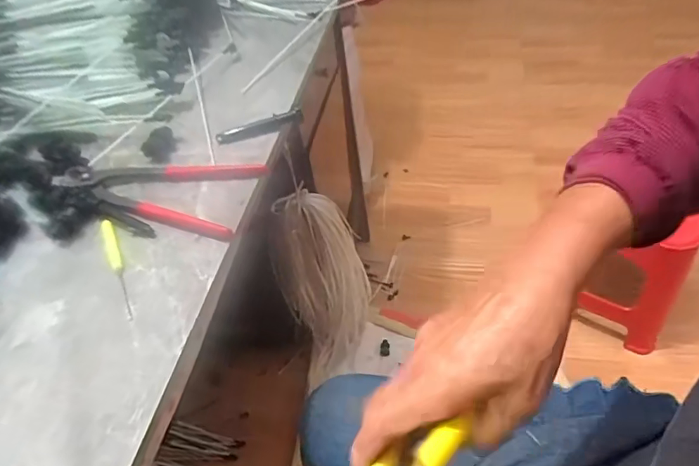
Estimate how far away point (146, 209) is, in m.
0.452
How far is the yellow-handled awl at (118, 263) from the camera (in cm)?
39.8
